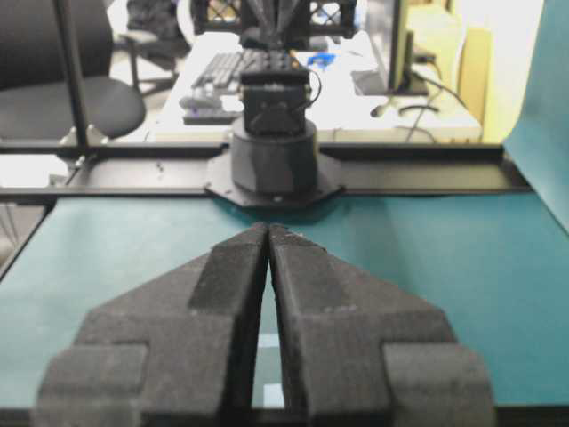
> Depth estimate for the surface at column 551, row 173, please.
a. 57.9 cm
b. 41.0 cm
a.
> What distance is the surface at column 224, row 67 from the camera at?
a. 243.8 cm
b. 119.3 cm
b.
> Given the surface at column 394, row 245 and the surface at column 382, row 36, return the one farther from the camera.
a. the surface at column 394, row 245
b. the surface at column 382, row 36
b.
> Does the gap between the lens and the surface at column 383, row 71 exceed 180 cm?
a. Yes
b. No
b.
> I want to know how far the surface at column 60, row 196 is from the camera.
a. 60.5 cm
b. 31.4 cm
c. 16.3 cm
a.
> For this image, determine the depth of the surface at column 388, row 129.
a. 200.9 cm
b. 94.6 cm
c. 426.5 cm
b.
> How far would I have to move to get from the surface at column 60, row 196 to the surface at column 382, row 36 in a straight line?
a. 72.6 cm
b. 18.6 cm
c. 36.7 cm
a.
